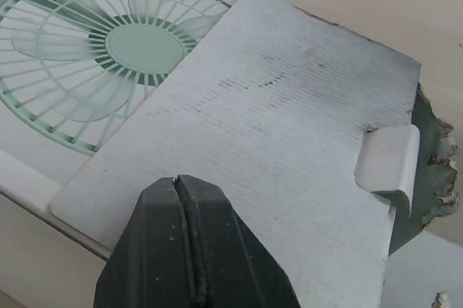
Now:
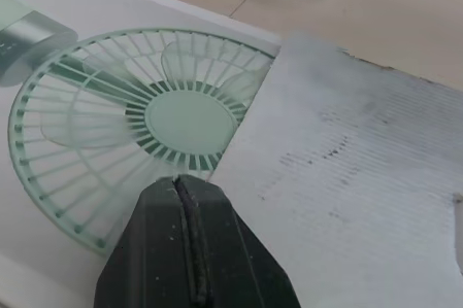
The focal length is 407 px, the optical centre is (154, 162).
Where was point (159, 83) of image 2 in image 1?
[123, 16]
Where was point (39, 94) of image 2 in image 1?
[13, 15]
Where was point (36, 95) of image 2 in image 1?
[10, 15]
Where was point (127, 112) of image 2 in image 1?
[90, 36]
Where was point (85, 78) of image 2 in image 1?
[56, 6]
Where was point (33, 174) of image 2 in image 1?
[0, 75]
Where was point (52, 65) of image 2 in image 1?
out of view
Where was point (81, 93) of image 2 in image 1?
[51, 17]
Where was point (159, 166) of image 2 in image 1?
[111, 78]
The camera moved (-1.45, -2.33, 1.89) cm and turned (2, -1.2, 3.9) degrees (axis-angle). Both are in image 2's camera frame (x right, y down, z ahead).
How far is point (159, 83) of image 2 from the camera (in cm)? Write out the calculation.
In image 1: (123, 16)
Lens distortion: small
Corrected for the turn = (123, 16) rotated by (-2, 1.2, -3.9) degrees = (123, 34)
Shift in y = 34 - 83 = -49 px
Pixels from centre = 34 - 162 = -128 px
Depth = (focal length × move down - pixels from centre × move ahead) / shift = (407 × (-2.33) - (-128) × 1.89) / (-49) = (-948.31 - (-241.92)) / (-49) = -706.39 / (-49) = 14.4 cm
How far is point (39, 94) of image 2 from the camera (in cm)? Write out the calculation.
In image 1: (13, 15)
Lens distortion: small
Corrected for the turn = (13, 15) rotated by (-2, 1.2, -3.9) degrees = (15, 41)
Shift in y = 41 - 94 = -53 px
Pixels from centre = 41 - 162 = -121 px
Depth = (focal length × move down - pixels from centre × move ahead) / shift = (407 × (-2.33) - (-121) × 1.89) / (-53) = (-948.31 - (-228.69)) / (-53) = -719.62 / (-53) = 13.6 cm
